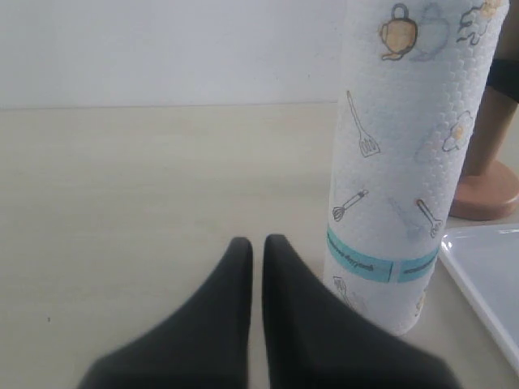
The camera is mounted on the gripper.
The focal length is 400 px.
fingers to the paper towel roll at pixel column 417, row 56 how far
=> The gap is 13.7 cm.
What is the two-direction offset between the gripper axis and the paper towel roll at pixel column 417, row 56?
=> Move 7.4 cm to the right and 5.8 cm up.
